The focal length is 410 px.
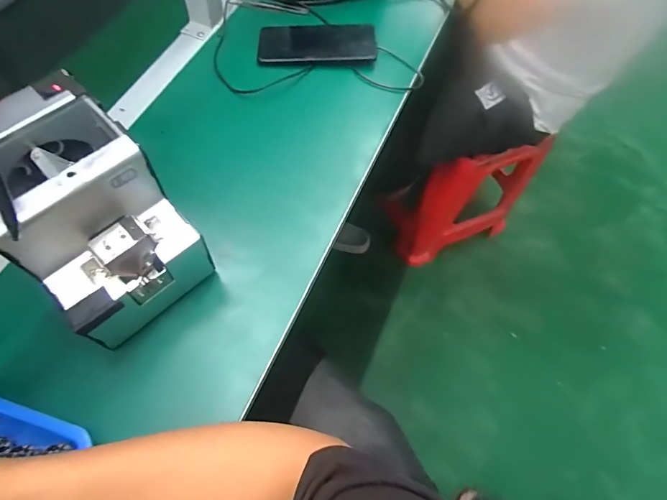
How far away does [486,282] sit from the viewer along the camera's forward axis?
1.317 meters

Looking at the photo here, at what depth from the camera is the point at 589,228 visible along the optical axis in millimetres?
1436

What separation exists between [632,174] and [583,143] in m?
0.190

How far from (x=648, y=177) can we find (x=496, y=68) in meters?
1.137

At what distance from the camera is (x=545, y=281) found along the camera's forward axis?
1318 millimetres

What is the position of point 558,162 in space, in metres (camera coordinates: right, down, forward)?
(0.814, -0.318, 1.592)

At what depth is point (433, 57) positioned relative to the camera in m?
0.754

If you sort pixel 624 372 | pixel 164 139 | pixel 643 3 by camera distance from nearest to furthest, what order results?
pixel 164 139 < pixel 643 3 < pixel 624 372

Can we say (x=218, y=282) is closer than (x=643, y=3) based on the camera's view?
Yes

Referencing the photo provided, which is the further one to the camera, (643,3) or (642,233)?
(642,233)

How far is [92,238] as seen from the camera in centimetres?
32.1

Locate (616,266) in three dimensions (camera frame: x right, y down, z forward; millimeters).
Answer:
(852, 52, 1344)

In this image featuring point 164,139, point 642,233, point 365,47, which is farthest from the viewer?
point 642,233

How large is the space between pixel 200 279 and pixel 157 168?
173mm

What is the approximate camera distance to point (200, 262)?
1.268ft

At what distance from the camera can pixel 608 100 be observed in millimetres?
1595

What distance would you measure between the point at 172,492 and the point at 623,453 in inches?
48.42

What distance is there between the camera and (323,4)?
0.649 metres

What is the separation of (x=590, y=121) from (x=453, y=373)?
1.134 meters

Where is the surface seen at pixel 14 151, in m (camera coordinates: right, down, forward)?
(-0.266, -0.082, 0.320)

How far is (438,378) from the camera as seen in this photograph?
109.2cm

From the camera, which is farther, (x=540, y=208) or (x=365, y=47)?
(x=540, y=208)

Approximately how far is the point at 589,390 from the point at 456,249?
511 mm
